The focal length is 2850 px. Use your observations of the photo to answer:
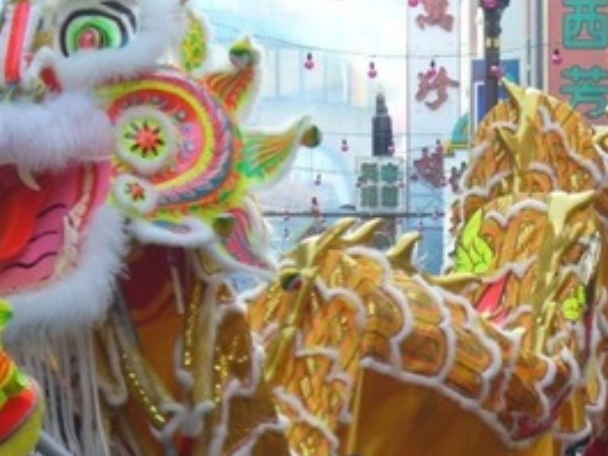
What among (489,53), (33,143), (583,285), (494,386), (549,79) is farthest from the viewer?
(549,79)

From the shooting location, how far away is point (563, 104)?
36.1ft

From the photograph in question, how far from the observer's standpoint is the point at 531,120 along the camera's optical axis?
10.9m

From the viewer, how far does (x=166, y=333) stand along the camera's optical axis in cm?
760

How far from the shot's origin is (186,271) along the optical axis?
7.64 meters

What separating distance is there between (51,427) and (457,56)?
4338cm

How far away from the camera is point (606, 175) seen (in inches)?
429

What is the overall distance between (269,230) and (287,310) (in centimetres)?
73

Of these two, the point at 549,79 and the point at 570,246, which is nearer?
the point at 570,246

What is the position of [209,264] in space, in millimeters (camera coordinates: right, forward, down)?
(-251, 7630, 98)

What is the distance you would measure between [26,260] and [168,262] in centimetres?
44

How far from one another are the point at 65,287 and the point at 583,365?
11.6ft

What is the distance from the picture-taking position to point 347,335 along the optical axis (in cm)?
863

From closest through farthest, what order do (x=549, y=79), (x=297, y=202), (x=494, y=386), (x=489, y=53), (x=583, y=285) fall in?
(x=494, y=386) < (x=583, y=285) < (x=489, y=53) < (x=549, y=79) < (x=297, y=202)

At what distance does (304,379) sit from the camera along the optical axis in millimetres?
8507

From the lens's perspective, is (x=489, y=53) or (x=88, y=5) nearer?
(x=88, y=5)

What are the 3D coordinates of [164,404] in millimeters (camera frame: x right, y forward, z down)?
(-367, 7508, 464)

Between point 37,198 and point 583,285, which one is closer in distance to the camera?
point 37,198

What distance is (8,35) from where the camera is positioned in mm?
7432

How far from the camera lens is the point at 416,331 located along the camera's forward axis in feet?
28.5

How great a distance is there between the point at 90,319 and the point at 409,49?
1910 inches

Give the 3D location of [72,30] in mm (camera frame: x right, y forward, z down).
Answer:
(-611, 7527, -520)

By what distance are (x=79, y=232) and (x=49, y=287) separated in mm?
184
